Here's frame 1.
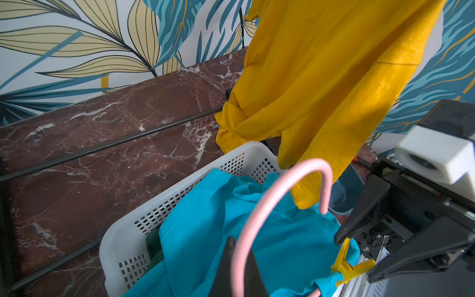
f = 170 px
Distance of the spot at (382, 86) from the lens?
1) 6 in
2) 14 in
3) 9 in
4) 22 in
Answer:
1) 6 in
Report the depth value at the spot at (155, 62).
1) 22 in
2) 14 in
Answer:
1) 22 in
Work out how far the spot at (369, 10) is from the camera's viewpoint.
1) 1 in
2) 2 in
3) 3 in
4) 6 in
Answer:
4) 6 in
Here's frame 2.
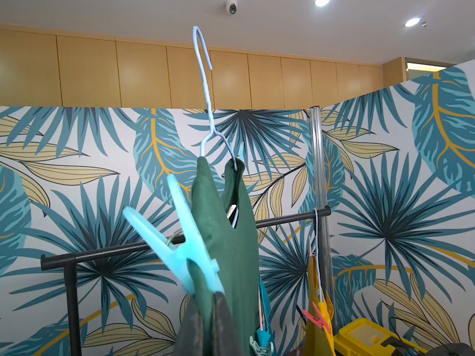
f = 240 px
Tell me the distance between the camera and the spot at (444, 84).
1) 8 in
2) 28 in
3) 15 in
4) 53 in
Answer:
2) 28 in
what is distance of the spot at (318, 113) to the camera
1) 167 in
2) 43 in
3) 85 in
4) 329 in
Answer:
2) 43 in
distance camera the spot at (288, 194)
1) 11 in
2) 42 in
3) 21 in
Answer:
2) 42 in
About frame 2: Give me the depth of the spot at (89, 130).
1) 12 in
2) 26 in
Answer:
2) 26 in
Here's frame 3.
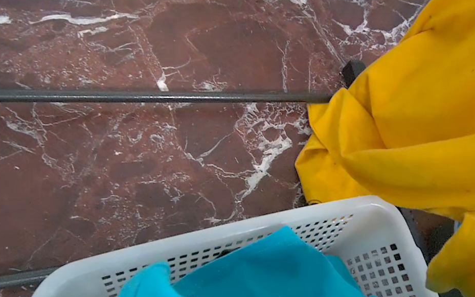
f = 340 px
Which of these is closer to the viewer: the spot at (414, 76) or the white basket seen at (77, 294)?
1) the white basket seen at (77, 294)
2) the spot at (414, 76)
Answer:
1) the white basket seen at (77, 294)
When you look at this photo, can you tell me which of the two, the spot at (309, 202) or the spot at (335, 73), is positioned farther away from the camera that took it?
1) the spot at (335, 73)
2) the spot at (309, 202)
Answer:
1) the spot at (335, 73)
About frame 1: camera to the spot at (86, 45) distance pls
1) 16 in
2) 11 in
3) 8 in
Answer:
1) 16 in
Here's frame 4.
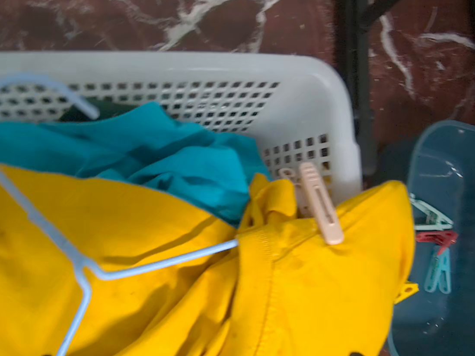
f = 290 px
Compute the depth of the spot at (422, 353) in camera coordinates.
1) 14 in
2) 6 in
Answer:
1) 14 in
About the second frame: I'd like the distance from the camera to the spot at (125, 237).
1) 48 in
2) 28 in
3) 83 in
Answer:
2) 28 in
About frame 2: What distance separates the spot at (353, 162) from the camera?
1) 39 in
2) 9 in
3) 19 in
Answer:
1) 39 in
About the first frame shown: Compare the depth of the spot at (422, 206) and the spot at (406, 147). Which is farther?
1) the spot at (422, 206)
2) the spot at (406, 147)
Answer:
1) the spot at (422, 206)
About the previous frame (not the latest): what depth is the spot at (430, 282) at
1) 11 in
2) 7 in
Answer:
1) 11 in
